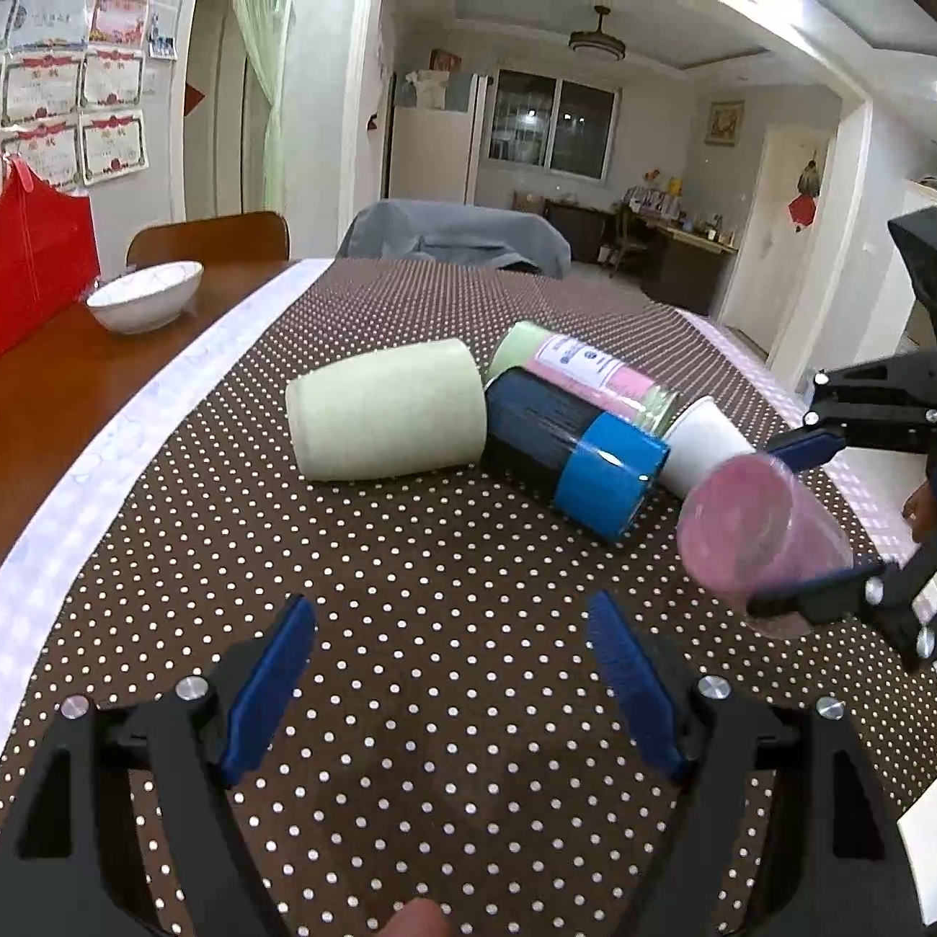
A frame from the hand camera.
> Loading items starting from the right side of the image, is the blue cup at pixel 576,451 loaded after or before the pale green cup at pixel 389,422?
before
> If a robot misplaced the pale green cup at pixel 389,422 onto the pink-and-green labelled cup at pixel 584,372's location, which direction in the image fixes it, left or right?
left
